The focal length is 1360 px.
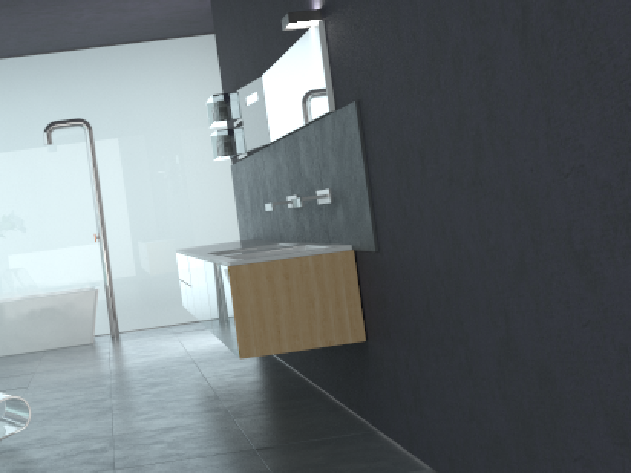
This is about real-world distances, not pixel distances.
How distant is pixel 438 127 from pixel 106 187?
12584 millimetres

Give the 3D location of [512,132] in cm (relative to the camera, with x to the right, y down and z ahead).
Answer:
(67, -36, 465)

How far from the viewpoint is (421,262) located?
6234 mm

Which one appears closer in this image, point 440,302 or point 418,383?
point 440,302

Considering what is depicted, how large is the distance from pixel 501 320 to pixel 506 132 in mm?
769

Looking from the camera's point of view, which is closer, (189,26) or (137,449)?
(137,449)

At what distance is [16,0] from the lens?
1356 cm

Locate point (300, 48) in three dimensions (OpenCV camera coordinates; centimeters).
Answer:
(-9, -119, 854)

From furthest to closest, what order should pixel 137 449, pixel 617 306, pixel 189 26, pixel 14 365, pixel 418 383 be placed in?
pixel 189 26 > pixel 14 365 > pixel 137 449 > pixel 418 383 > pixel 617 306

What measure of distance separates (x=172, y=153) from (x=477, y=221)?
13.0 meters

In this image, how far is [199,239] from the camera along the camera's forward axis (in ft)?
58.9

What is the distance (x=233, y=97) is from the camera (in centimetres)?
1255

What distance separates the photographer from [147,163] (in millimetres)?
17836

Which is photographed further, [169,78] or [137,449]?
[169,78]

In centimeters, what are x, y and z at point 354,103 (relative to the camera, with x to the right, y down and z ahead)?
(20, -71, 718)

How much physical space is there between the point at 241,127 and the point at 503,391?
7660 millimetres

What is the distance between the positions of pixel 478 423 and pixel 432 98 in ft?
4.42

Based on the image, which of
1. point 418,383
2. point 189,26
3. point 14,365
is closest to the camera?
point 418,383

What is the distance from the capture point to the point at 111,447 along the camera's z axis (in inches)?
334

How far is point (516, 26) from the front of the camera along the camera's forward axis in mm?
4447

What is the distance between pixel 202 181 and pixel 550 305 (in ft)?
44.8

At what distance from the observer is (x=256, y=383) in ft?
35.3

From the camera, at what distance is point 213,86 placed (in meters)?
18.0
